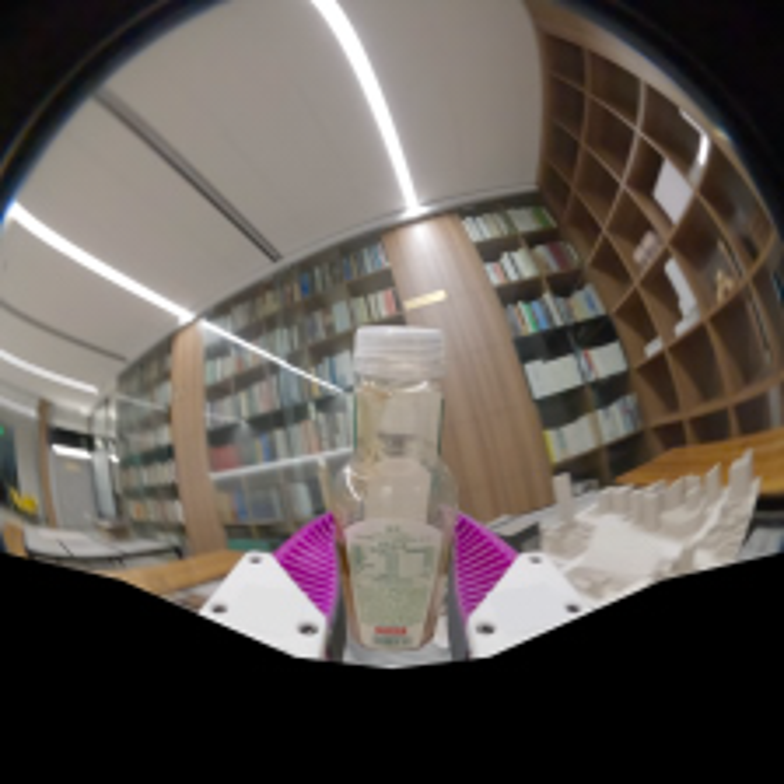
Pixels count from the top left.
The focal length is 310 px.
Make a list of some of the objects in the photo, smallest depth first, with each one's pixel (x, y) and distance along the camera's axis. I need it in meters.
- wooden bookshelf: [586, 400]; 2.061 m
- book: [537, 390]; 2.075 m
- book: [512, 316]; 2.245 m
- book: [523, 260]; 2.290 m
- book: [544, 218]; 2.326 m
- wooden bookshelf: [278, 414]; 2.603 m
- wooden bookshelf: [148, 491]; 3.025 m

